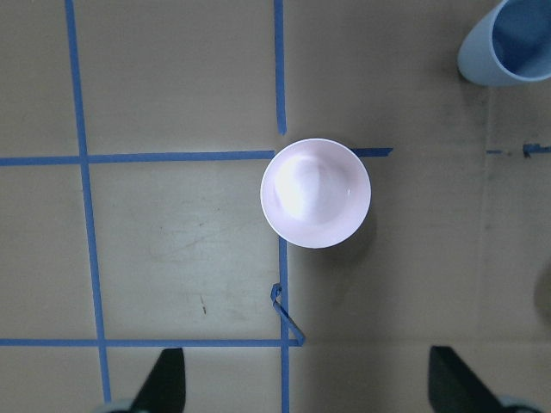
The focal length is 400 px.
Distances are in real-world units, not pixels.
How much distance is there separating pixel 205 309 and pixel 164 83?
0.919ft

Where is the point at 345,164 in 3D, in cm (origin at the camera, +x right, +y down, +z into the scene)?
(7.4, -4.6, 44.3)

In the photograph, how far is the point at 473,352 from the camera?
19.66 inches

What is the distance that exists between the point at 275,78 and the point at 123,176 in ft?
0.707

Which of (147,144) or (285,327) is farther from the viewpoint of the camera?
(285,327)

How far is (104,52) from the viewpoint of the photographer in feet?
1.503

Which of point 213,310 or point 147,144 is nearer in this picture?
point 147,144

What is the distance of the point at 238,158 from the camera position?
472mm

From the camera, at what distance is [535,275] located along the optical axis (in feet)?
1.576

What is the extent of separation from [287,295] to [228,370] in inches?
5.09

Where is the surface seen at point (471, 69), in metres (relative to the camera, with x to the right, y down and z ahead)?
(0.197, -0.140, 0.407)

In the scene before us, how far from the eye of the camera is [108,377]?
527 millimetres

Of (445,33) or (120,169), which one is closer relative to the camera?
(445,33)

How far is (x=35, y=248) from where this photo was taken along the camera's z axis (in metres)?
0.501

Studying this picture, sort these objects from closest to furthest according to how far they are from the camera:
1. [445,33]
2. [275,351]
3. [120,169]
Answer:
[445,33], [120,169], [275,351]

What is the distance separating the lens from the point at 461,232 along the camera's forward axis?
476mm

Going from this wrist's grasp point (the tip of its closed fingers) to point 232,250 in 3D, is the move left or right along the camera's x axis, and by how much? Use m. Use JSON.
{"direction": "left", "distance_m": 0.070}

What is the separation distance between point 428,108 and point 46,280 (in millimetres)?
514

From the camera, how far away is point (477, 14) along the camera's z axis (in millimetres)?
436

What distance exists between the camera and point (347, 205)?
0.463 metres

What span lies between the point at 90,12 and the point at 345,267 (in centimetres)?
42.0

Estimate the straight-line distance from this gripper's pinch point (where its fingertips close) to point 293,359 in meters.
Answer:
0.378

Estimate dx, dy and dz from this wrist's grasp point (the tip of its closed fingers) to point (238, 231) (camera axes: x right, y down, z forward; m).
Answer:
(-0.062, -0.027, 0.327)

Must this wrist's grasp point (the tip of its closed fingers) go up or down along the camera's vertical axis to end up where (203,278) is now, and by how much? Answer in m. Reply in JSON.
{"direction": "down", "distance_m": 0.032}

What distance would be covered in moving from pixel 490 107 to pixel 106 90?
443 mm

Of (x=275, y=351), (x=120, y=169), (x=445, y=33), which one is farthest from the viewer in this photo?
(x=275, y=351)

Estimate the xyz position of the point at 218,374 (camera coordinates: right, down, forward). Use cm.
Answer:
(-8.0, 22.0, 51.9)
